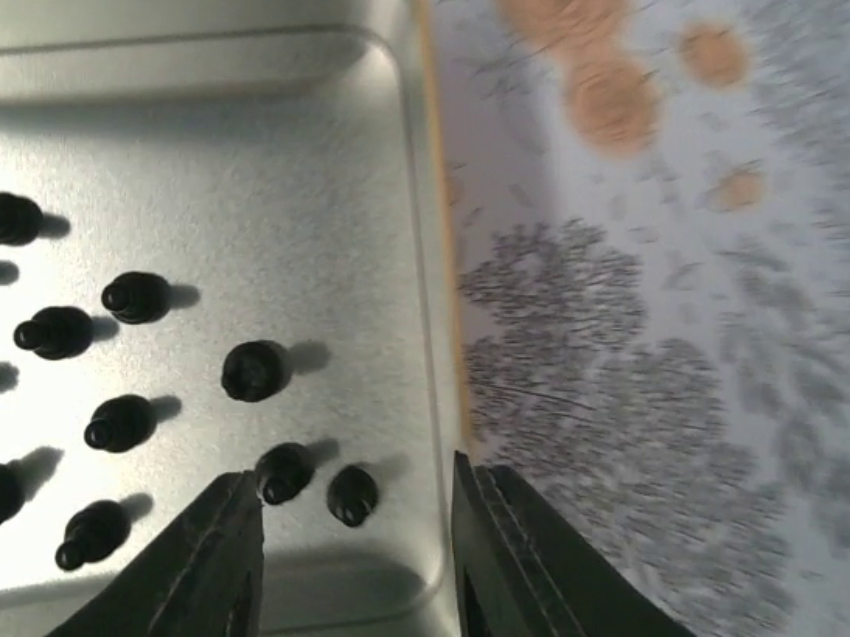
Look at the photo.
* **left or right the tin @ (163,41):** left
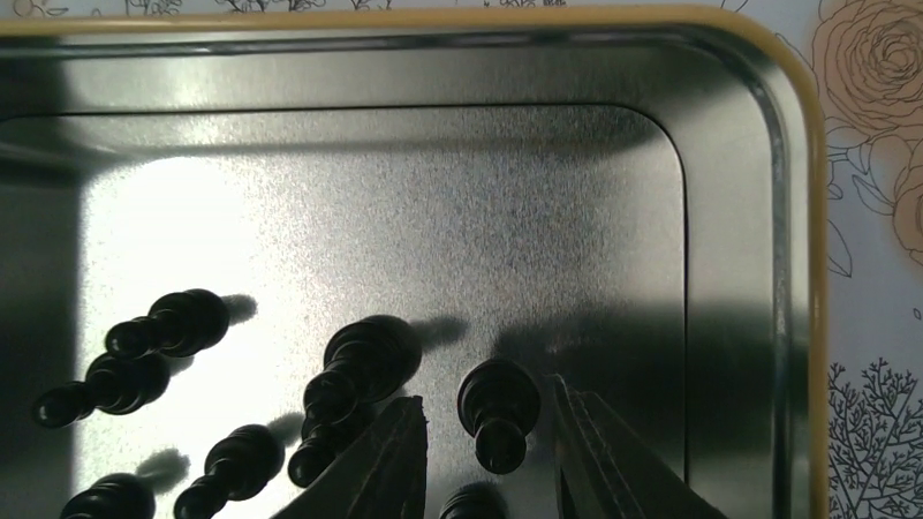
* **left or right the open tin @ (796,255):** right
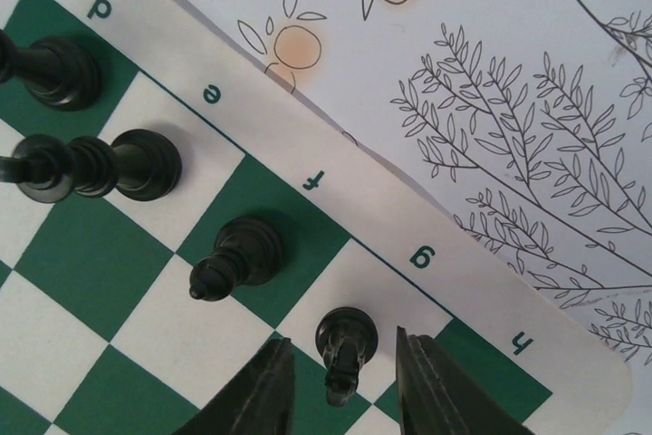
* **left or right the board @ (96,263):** left
